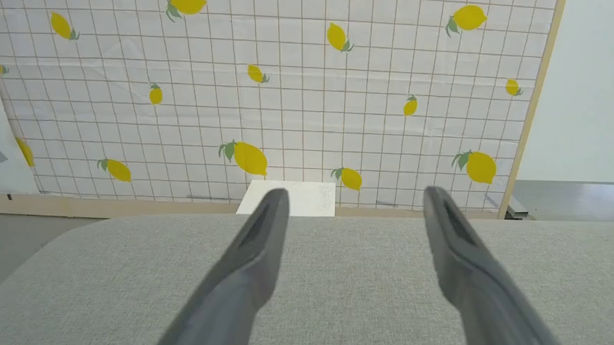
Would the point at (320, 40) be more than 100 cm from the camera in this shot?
No
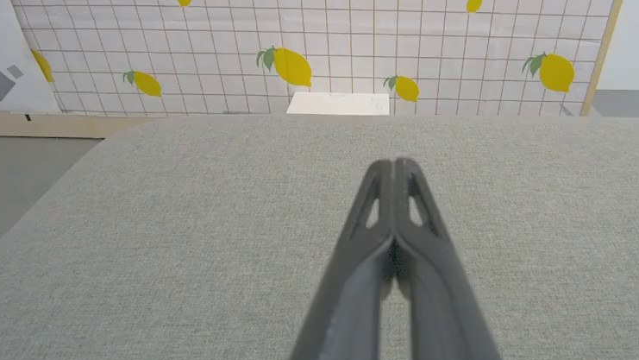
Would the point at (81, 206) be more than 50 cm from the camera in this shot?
No
